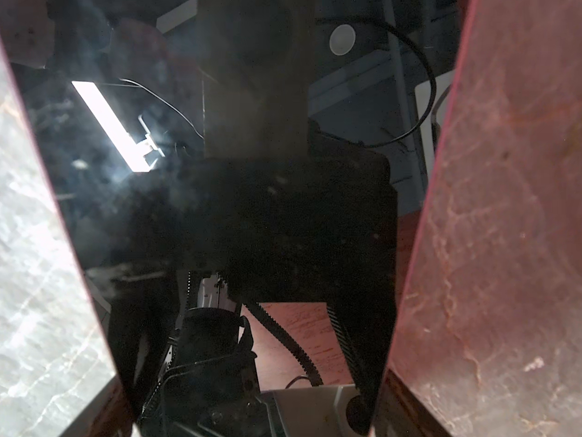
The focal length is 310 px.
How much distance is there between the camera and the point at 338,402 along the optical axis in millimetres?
96

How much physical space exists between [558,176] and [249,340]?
3.15 inches

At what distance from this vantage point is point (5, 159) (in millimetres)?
57

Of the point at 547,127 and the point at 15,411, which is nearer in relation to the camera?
the point at 547,127

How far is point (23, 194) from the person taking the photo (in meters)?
0.061

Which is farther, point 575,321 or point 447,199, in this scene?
point 575,321

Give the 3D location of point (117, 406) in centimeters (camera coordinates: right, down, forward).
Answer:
(-4.6, 4.6, 7.9)

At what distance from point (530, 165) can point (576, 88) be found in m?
0.015

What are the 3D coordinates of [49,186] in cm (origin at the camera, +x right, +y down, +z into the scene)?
(-5.1, -0.6, 6.0)

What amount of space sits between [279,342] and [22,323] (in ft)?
0.229

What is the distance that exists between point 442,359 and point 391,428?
27mm

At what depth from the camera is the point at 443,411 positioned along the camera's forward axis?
4.48 inches

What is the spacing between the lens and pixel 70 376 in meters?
0.088

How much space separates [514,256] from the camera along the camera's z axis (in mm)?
85

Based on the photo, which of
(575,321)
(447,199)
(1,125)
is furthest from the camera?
(575,321)

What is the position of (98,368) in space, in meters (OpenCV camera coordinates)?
(-0.057, 0.042, 0.087)

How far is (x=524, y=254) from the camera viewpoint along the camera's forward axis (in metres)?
0.085

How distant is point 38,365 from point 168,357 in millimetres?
41

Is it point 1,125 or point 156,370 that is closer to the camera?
point 1,125

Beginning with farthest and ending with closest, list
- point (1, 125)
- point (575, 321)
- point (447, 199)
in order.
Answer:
point (575, 321)
point (447, 199)
point (1, 125)

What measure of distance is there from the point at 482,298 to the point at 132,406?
0.336ft

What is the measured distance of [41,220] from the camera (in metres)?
0.064

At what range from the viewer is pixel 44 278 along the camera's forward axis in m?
0.071
